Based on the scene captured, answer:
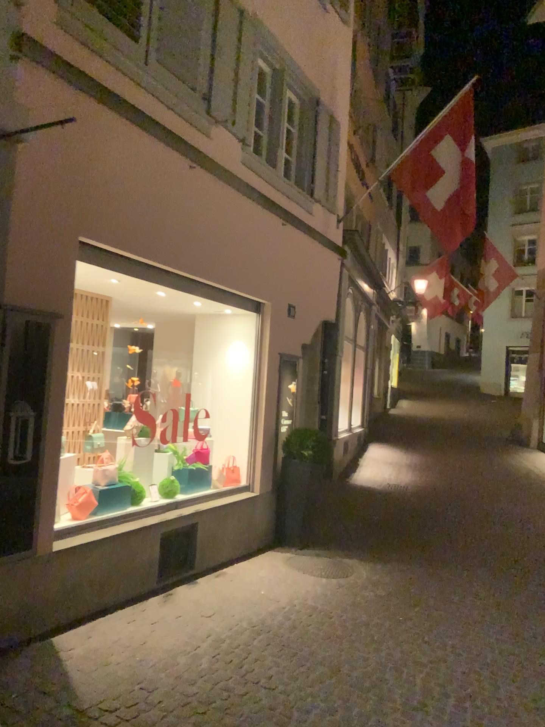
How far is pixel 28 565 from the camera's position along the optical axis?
3.81 meters

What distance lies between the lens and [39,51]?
3783mm

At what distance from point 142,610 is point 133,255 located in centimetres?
267

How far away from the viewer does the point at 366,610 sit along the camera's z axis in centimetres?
499

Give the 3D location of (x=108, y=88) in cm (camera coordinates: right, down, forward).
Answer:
(-119, -194, 439)

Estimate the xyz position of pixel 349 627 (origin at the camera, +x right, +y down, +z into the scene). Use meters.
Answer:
(0.60, 2.09, 4.66)

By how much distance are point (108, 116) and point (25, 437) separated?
237cm

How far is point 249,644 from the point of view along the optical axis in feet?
13.8

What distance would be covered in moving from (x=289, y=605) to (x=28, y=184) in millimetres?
3696

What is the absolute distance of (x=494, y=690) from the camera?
4.09 meters

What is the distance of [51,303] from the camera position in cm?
393

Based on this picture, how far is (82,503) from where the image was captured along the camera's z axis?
4.72 metres

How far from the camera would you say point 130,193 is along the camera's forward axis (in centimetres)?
462

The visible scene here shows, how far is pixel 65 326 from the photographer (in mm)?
4027

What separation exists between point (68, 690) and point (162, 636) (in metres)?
0.93

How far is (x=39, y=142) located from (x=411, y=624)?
448 cm

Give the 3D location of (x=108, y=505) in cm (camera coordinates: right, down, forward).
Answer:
(-134, 123, 496)
